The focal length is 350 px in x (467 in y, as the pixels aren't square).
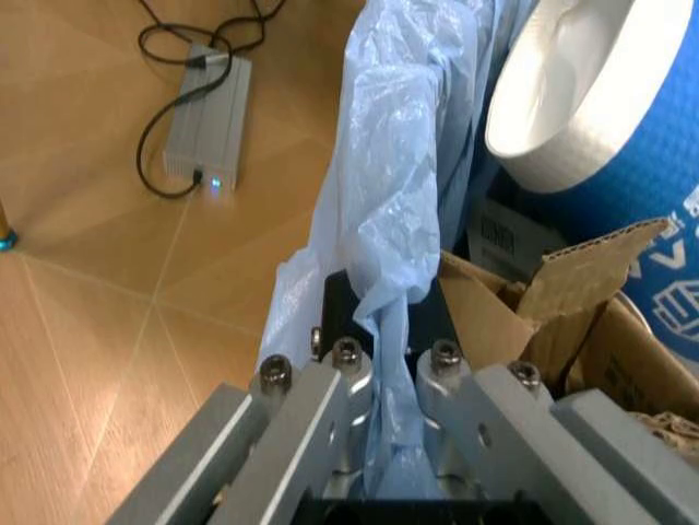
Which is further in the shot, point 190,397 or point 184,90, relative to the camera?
point 184,90

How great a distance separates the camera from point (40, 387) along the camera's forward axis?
527 millimetres

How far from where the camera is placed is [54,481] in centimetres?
49.5

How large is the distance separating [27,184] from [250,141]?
1.347ft

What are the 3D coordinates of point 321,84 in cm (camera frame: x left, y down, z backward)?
(6.6, -36.7, -96.3)

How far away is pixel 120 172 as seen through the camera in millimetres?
686

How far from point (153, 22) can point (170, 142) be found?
32.1 cm

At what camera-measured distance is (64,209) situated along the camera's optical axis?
0.628 meters

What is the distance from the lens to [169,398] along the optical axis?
0.577 m

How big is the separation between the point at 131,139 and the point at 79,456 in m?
0.456

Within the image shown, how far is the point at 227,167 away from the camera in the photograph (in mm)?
722

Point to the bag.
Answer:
[393,186]

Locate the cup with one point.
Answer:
(622, 165)

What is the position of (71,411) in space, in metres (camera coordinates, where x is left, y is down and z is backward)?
(0.416, 0.167, -0.529)

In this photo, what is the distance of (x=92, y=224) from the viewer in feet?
2.081

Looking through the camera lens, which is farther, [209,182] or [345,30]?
[345,30]

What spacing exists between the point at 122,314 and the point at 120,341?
0.121ft

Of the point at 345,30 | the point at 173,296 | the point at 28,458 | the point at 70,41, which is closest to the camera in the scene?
the point at 28,458

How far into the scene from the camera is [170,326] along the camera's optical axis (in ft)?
2.022
